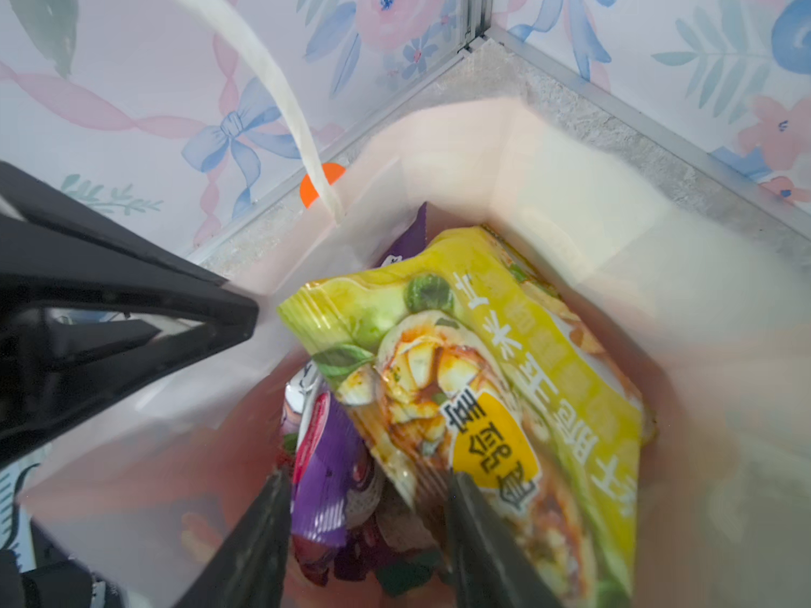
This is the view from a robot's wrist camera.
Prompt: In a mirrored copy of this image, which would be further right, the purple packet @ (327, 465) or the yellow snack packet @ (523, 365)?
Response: the purple packet

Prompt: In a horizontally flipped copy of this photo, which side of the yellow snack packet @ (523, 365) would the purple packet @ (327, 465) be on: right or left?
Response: right

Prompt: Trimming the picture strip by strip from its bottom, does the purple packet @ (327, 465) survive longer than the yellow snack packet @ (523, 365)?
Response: no

